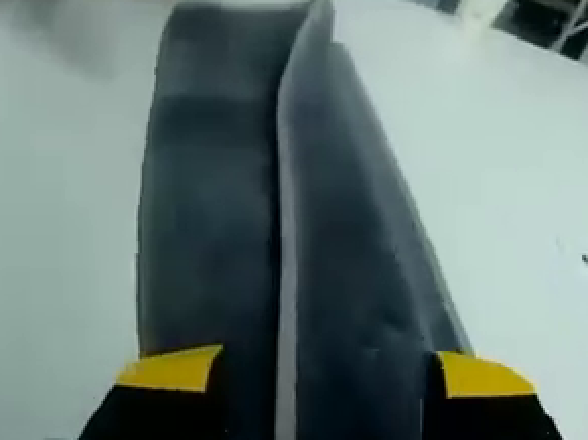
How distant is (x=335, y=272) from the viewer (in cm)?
19.8

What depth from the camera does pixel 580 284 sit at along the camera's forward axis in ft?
0.858

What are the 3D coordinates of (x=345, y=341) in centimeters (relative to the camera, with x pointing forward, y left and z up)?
(17.5, -2.1, -5.2)

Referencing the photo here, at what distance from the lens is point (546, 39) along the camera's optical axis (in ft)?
6.887

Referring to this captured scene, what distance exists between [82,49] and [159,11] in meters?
0.101

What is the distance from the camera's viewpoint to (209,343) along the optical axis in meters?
0.165

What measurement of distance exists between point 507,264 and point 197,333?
0.650 ft

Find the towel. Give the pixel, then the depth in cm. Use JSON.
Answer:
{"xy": [250, 201], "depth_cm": 21.9}

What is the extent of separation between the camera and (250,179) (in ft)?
0.750

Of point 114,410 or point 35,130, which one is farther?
point 35,130

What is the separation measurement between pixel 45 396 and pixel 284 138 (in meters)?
0.190

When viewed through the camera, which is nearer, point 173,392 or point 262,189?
point 173,392

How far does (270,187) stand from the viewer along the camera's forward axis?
229mm

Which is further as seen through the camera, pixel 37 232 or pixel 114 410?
pixel 37 232

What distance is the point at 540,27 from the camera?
6.776 ft

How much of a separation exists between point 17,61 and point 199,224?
0.195 metres

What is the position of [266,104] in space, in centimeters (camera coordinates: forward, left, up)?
(27.7, 1.8, 7.6)

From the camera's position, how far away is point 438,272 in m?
0.231
